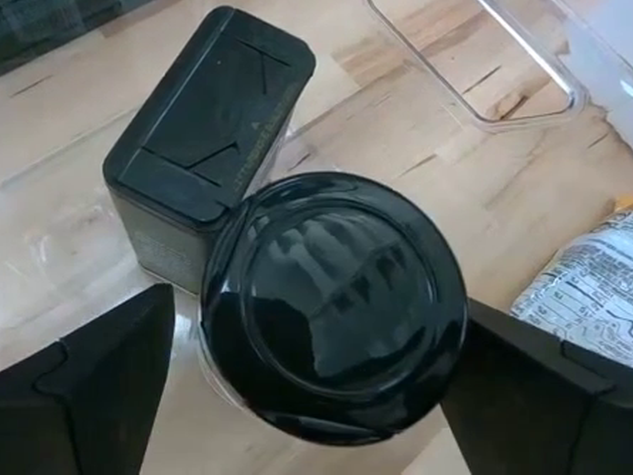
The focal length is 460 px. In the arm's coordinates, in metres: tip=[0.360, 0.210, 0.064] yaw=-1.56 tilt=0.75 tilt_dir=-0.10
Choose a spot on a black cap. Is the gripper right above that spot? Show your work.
Black cap: at (336, 299)
Going straight down, the gripper lands at: (301, 304)
Gap right in the image ≈ 0.000 m
Gap up in the image ≈ -0.007 m
Image right, in the arm's axes = (cos(yaw), sin(yaw)) = (cos(-1.56), sin(-1.56)) = (0.011, -1.000)
Image up, in the arm's axes = (-sin(yaw), cos(yaw)) = (1.000, 0.011)
Move = gap right × image right + gap up × image up = 0.000 × (0.011, -1.000) + (-0.007) × (1.000, 0.011) = (-0.007, 0.000) m
New position = tip + move = (0.360, 0.210) + (-0.007, 0.000) = (0.353, 0.210) m
Distance to move = √((-0.007)² + 0.000²) = 0.007 m
Lined up (within 0.02 m)? 0.007 < 0.02, so yes
